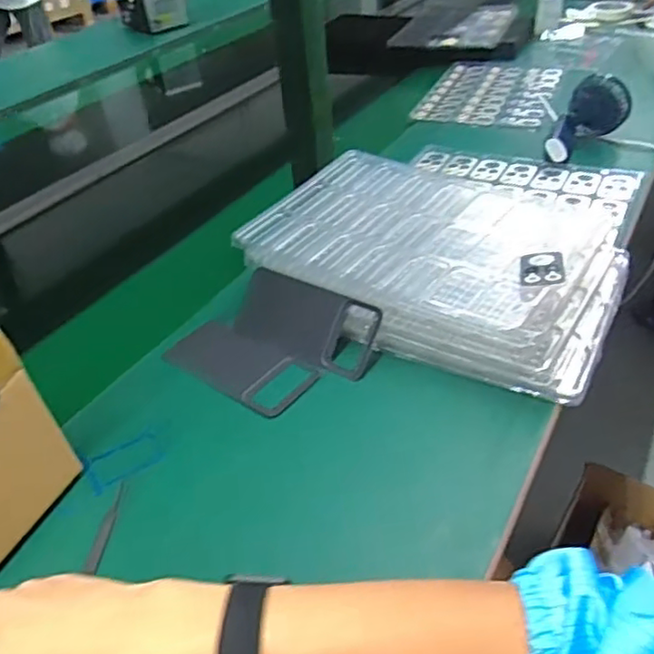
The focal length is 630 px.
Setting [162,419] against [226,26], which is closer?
[162,419]

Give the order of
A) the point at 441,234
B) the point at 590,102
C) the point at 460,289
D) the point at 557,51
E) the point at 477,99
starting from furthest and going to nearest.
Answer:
the point at 557,51 > the point at 477,99 > the point at 590,102 > the point at 441,234 > the point at 460,289

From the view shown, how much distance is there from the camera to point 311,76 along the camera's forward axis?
702 mm

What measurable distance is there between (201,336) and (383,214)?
234 millimetres

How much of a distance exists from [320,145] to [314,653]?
586mm

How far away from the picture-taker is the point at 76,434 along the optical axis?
56.9 centimetres

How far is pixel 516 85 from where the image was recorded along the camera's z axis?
115.2 centimetres

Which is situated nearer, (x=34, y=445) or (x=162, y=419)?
(x=34, y=445)

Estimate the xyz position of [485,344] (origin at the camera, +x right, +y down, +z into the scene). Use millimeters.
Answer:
(139, 15, 547)

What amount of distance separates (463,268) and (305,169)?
0.268 meters

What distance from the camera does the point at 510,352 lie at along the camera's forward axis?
0.534 meters

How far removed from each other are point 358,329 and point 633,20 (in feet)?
4.144

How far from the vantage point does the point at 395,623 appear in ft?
0.969

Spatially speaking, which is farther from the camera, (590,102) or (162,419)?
(590,102)

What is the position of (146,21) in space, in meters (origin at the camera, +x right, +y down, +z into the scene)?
(-0.488, -0.828, 1.712)

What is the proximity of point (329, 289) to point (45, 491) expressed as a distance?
0.315m

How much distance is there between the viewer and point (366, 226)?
0.665 metres

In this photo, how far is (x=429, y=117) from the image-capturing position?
1.079 metres

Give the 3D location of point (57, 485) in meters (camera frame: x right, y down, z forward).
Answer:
(-0.211, 0.124, 0.497)

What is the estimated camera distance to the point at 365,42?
269.6 cm

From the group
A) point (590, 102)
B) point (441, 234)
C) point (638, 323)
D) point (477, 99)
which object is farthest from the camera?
point (638, 323)

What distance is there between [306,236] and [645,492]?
0.802 m

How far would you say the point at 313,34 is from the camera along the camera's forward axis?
2.252 feet
